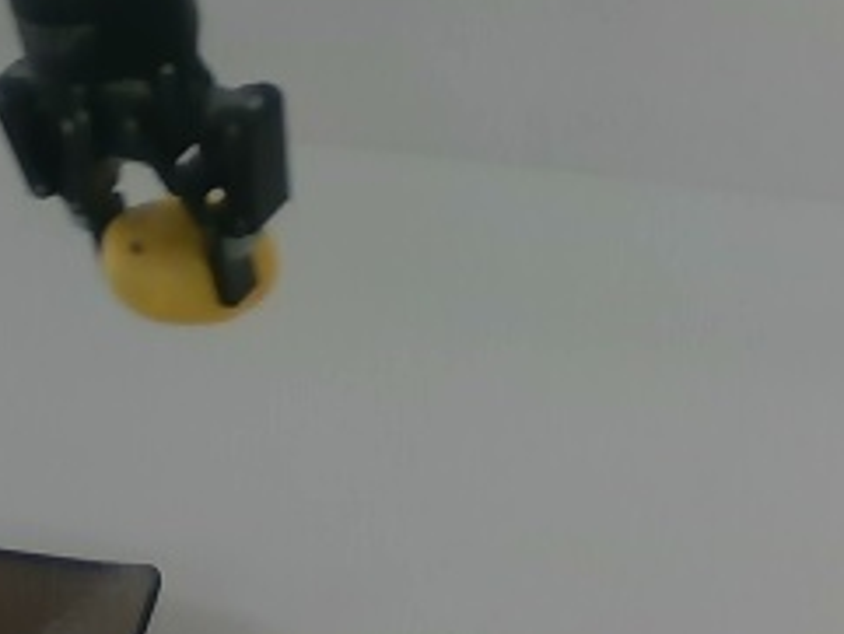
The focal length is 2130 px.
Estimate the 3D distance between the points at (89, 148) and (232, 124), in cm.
8.0
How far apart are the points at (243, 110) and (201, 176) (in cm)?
4.7
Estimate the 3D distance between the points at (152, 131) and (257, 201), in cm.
5.2
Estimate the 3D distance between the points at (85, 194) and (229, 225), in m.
0.074
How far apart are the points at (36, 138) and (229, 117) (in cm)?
11.5
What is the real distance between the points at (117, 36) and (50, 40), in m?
0.027
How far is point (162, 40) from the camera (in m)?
0.839
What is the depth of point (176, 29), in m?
0.843
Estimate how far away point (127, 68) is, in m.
0.838
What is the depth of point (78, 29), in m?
0.829
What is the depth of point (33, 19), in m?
0.837
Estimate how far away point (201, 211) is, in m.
0.884
